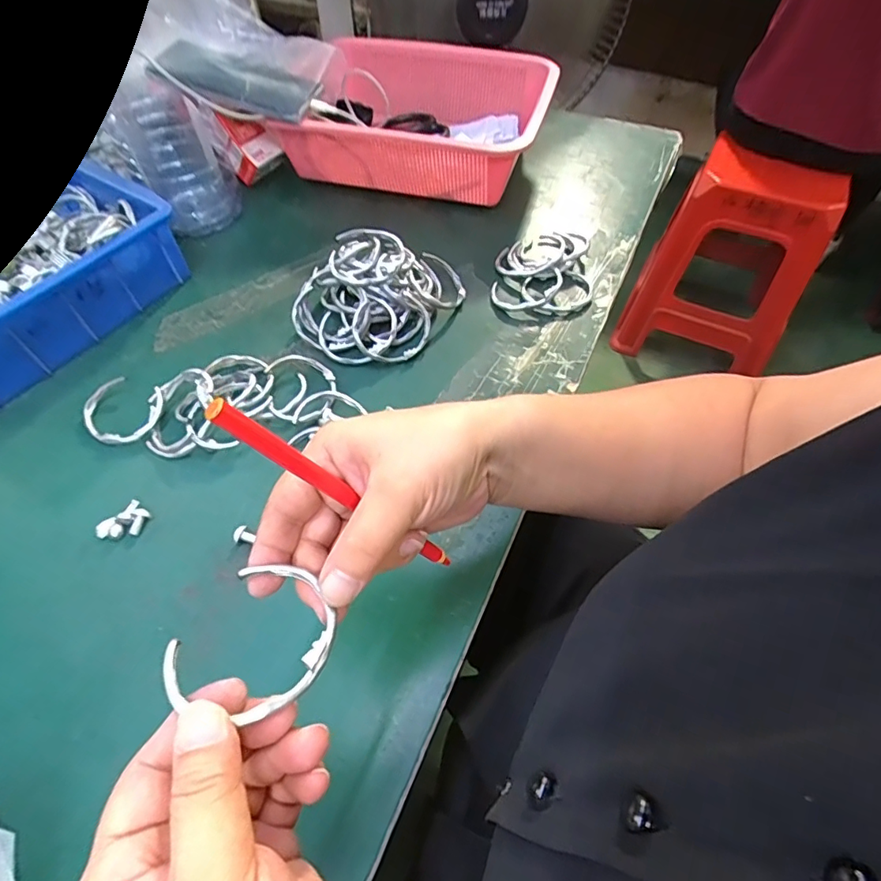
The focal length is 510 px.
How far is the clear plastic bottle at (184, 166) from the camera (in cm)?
53.1
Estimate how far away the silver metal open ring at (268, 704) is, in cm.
20.2
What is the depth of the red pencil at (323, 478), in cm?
23.3
